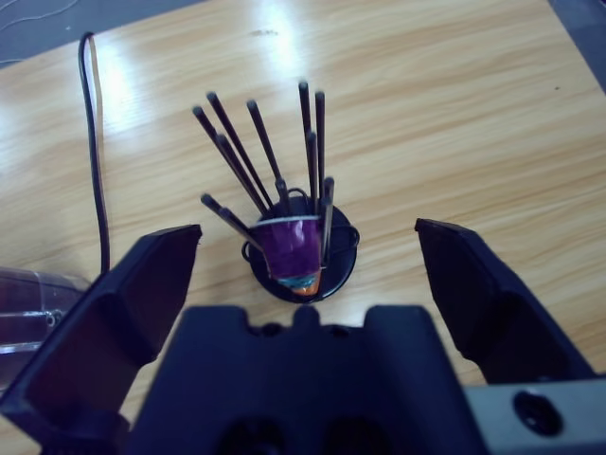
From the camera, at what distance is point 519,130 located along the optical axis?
1.014ft

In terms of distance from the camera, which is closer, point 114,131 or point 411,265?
point 411,265

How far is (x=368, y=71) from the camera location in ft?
1.087

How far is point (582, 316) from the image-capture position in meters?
0.268

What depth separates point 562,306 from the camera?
0.887 feet

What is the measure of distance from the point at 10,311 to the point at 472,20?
21.61 inches

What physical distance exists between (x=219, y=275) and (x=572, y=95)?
1.475 feet

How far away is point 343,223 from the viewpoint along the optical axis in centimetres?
28.9

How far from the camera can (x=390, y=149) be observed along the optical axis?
311mm

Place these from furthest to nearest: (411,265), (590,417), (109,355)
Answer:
(411,265)
(109,355)
(590,417)

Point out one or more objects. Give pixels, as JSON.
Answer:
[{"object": "black cable", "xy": [94, 142]}, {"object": "purple capsule", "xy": [289, 245]}]

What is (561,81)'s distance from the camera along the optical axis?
32.0cm

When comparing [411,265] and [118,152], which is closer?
[411,265]

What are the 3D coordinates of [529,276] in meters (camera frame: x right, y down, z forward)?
(0.218, 0.036, 0.277)

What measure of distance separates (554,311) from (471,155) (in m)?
0.176

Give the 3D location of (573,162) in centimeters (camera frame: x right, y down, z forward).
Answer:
(28.6, -8.4, 29.9)

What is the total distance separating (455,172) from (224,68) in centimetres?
29.6

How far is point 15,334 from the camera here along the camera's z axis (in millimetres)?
196
